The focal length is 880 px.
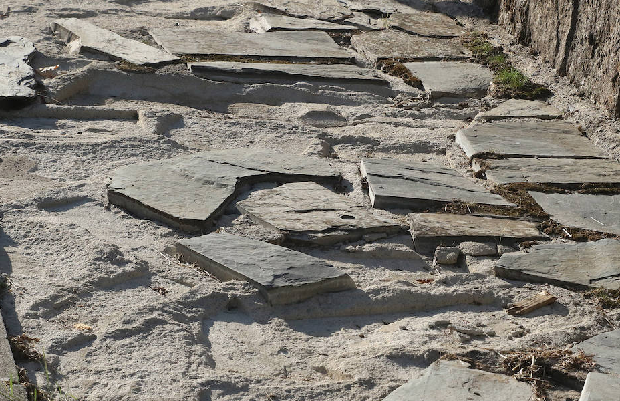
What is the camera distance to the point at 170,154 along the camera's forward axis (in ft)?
12.4

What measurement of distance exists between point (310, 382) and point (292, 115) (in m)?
2.22

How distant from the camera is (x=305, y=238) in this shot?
10.1ft

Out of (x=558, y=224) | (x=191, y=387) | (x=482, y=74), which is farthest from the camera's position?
(x=482, y=74)

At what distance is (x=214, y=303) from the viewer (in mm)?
2682

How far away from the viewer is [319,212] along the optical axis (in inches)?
128

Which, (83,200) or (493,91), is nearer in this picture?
(83,200)

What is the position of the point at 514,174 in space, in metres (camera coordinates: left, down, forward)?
(-0.89, -0.11, 3.75)

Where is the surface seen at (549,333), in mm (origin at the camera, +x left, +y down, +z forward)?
(-707, 393, 2537)

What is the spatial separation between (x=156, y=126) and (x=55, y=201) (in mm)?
891

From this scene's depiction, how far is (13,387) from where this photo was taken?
2091mm

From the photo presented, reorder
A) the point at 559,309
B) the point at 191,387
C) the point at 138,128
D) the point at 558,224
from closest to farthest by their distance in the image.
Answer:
the point at 191,387, the point at 559,309, the point at 558,224, the point at 138,128

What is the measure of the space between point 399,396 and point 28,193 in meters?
1.75

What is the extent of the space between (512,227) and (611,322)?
2.30 feet

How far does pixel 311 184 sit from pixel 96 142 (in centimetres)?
97

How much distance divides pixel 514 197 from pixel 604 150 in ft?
2.43

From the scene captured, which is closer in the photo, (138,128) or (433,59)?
(138,128)

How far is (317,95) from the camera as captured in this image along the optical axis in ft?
15.1

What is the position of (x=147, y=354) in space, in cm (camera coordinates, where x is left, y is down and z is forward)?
(44, 42, 240)

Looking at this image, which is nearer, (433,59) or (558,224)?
(558,224)

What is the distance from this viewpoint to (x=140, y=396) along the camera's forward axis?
2230 mm

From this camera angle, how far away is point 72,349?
2429 millimetres

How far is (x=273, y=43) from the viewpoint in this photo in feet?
17.1
